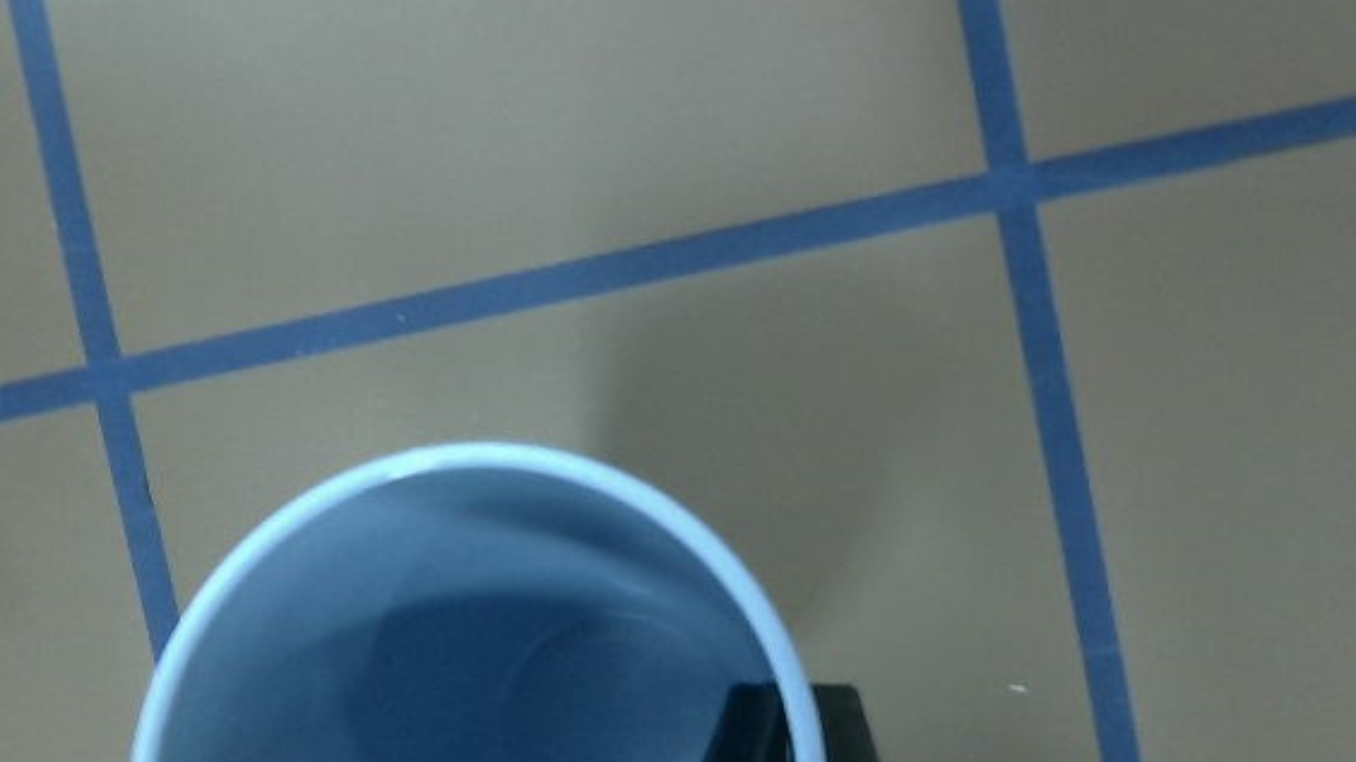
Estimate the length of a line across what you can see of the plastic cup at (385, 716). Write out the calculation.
Physical size ≈ 8.2 cm
Opposite edges: (148, 701), (820, 745)
Size in pixels = sqrt((820 - 148)^2 + (745 - 701)^2) = 673 px
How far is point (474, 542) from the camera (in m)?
0.177
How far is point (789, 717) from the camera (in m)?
0.136
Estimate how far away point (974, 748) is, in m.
0.291
